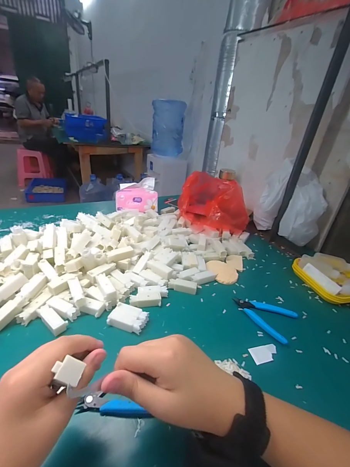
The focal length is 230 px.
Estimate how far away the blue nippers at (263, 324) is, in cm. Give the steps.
Edge pixels: (233, 299), (287, 343)
True size ≈ 13.7 cm
Size in the image = sqrt((287 - 233)^2 + (343 - 299)^2) = 70 px
Distance from the camera = focal length * true size / size in the image = 230 * 13.7 / 70 = 45.0 cm
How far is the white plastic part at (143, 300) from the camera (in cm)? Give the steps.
Edge pixels: (129, 301), (161, 298)
True size ≈ 6.3 cm
Size in the image = sqrt((161 - 129)^2 + (301 - 298)^2) = 32 px
Distance from the camera = focal length * true size / size in the image = 230 * 6.3 / 32 = 45.3 cm
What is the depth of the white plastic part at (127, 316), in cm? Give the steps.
Edge pixels: (109, 313), (145, 325)
True size ≈ 6.8 cm
Size in the image = sqrt((145 - 109)^2 + (325 - 313)^2) = 38 px
Distance from the camera = focal length * true size / size in the image = 230 * 6.8 / 38 = 41.2 cm
